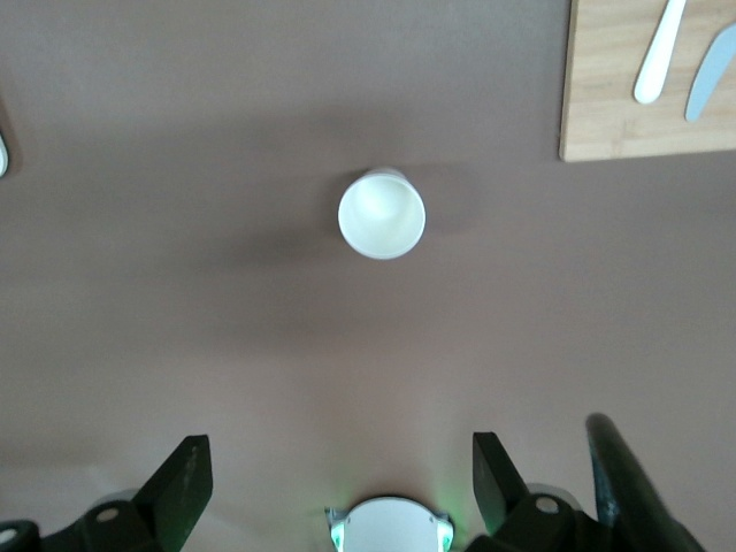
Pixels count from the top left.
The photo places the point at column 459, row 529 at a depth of 685 millimeters.
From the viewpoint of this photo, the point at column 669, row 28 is 372 millimeters away.
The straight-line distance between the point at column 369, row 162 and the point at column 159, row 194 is 229 millimeters.
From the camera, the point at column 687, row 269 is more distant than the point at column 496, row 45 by 82 millimeters.
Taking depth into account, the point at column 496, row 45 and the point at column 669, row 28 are 142 millimeters apart.
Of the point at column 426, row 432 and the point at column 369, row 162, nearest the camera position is the point at column 369, row 162.
